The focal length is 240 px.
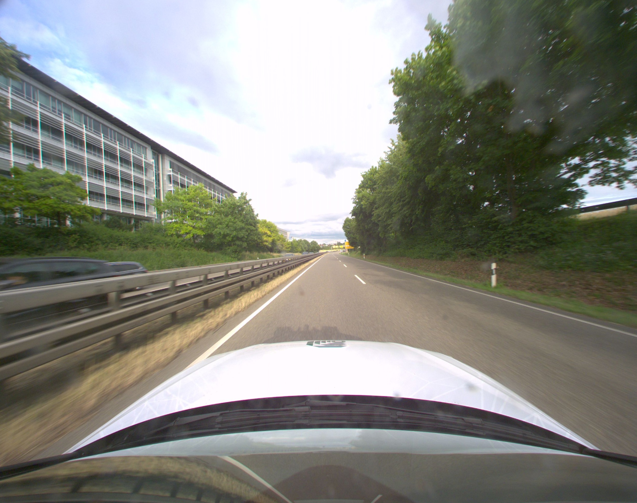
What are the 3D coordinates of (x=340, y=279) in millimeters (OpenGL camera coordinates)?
(949, -1565, -12983)

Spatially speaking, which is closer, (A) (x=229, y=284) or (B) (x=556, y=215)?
(A) (x=229, y=284)

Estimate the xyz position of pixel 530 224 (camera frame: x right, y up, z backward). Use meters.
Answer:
(10.50, 1.29, -12.06)

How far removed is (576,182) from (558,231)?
228 centimetres

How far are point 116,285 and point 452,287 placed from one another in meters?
10.0

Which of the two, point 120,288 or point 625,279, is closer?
point 120,288

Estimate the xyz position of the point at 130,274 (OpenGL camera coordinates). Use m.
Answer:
(-3.32, -0.43, -4.12)

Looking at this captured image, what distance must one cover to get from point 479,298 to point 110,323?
8621 mm

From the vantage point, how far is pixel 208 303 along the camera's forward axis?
21.2ft

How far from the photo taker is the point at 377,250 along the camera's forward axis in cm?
5025

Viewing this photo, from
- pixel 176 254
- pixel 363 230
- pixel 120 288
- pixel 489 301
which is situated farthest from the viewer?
pixel 363 230

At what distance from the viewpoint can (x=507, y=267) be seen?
13026 mm

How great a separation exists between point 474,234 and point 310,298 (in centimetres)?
1448

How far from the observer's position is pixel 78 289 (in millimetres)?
2954

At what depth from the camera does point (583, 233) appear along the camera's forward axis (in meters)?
11.3

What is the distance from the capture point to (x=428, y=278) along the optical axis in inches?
487

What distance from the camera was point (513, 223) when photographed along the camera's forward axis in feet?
42.7

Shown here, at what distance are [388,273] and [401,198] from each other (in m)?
13.6

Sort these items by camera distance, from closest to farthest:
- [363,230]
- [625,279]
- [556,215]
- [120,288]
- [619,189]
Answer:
[120,288]
[625,279]
[619,189]
[556,215]
[363,230]

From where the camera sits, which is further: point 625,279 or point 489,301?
point 625,279

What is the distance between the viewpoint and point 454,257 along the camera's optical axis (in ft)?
62.8

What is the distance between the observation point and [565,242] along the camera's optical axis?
37.1 ft

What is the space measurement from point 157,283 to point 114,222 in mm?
36281
